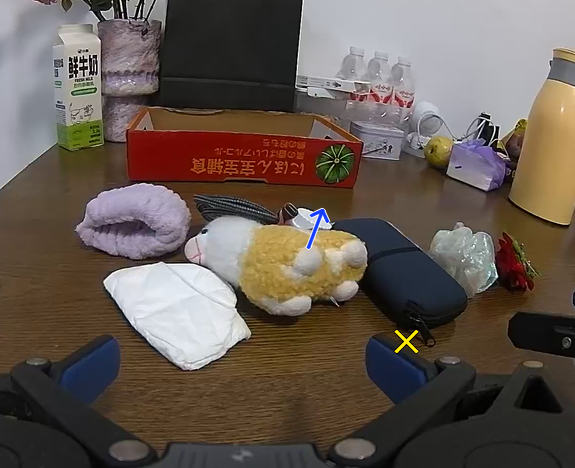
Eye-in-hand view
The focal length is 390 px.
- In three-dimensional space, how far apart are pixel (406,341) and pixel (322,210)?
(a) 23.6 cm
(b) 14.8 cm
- a
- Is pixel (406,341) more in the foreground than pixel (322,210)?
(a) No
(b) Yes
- b
